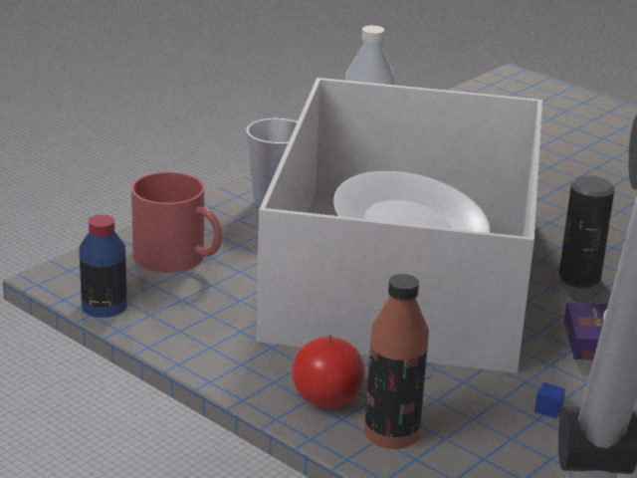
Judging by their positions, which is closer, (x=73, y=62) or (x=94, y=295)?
(x=94, y=295)

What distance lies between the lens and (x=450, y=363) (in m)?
1.629

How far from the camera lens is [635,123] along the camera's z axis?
102.8cm

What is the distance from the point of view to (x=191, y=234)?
1.778 m

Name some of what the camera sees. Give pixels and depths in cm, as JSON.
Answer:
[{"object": "can", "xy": [586, 231], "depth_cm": 175.5}, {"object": "block", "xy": [549, 400], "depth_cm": 153.9}]

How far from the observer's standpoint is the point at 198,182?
180.3 cm

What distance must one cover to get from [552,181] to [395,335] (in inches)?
28.13

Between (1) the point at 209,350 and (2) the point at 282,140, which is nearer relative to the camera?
(1) the point at 209,350

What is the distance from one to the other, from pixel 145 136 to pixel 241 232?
190.2 cm

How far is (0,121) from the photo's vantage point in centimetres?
378.8

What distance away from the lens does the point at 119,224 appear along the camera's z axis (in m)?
3.307

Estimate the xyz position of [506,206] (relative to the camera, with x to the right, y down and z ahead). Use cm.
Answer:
(25.6, -4.4, 196.3)

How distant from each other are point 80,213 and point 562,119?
1.436 metres

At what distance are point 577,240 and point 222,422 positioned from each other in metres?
0.512

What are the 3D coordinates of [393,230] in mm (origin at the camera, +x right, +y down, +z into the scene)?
(82, -9, 1562)

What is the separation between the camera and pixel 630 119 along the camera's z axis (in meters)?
2.278

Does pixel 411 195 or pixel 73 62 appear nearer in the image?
pixel 411 195

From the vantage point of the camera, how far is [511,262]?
1.557 meters
